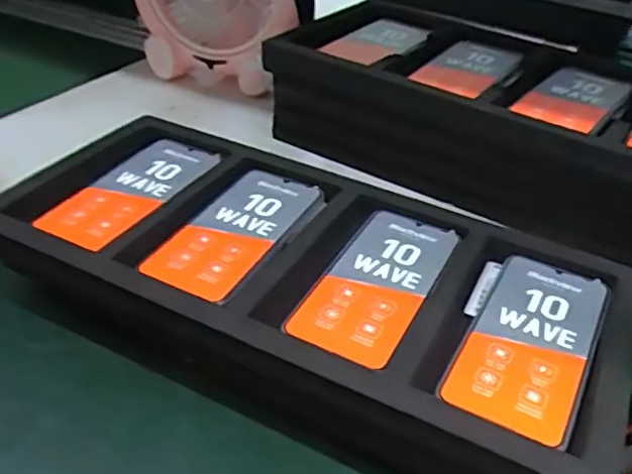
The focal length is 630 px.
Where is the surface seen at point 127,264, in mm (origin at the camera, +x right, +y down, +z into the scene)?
(-137, 20, 462)

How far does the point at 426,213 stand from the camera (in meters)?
0.543

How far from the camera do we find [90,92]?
819 millimetres

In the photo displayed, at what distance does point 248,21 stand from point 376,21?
178mm

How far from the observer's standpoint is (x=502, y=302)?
0.464 meters

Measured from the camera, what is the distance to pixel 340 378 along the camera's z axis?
39.1cm

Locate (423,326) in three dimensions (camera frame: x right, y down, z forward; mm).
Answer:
(73, 61, 433)

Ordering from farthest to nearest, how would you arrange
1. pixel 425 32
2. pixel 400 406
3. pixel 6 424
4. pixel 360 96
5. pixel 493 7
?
pixel 493 7, pixel 425 32, pixel 360 96, pixel 6 424, pixel 400 406

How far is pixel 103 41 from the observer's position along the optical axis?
1.035m

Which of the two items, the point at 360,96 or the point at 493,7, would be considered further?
the point at 493,7

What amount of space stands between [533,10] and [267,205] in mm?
804

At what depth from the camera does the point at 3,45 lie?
110.7cm

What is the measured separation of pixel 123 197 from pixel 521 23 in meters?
0.873

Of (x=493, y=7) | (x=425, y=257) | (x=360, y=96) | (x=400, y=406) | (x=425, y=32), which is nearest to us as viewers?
(x=400, y=406)

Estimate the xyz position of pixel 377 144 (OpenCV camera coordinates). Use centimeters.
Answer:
(6.6, -9.9, 68.3)

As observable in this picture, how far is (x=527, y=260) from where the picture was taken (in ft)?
1.655

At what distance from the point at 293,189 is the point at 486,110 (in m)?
0.186

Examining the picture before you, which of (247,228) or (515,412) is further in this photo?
(247,228)

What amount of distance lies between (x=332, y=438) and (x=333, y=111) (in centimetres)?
36.9

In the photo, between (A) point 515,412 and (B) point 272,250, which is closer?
(A) point 515,412

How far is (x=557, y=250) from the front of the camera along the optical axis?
50.9 cm

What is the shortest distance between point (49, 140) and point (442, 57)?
44.4 cm

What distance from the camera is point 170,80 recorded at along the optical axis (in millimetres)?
878
